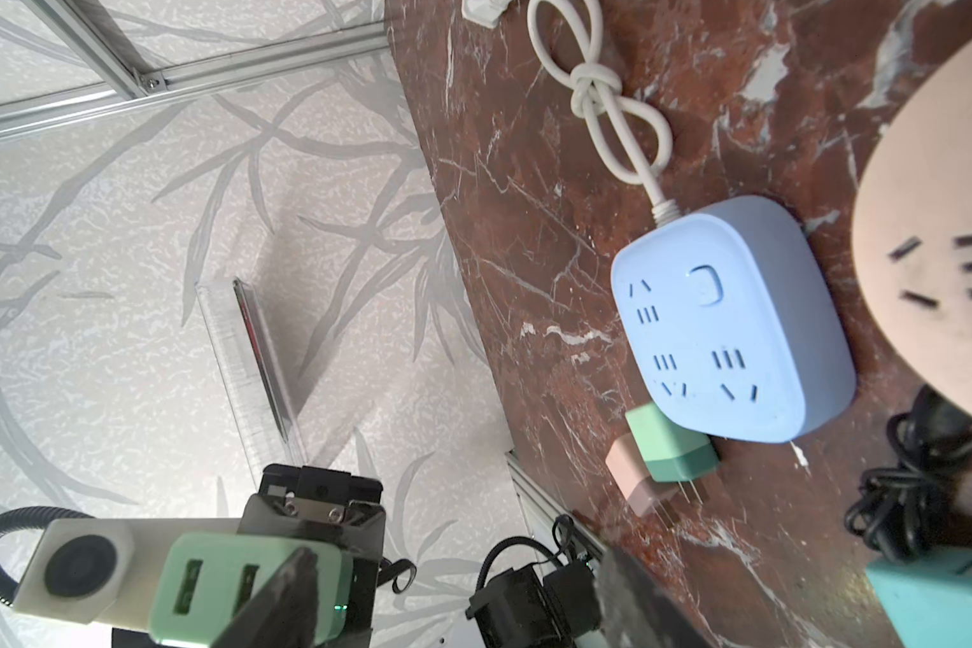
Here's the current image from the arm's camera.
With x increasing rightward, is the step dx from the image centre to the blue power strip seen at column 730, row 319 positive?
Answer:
yes
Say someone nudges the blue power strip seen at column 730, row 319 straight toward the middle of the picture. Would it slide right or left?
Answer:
left
